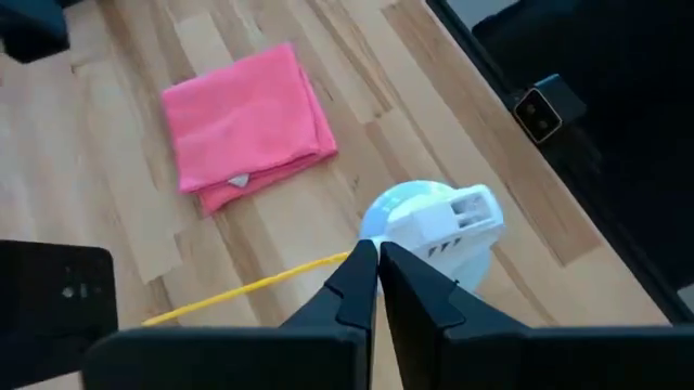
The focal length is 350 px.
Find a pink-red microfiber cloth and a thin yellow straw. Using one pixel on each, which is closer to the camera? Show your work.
Pink-red microfiber cloth: pixel (244, 124), depth ≈ 37.4 cm
Thin yellow straw: pixel (249, 287), depth ≈ 32.9 cm
Compare the depths: 32.9 < 37.4
Answer: thin yellow straw
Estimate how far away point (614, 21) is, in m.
0.377
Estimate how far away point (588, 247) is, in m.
0.317
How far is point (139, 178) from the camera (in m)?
0.378
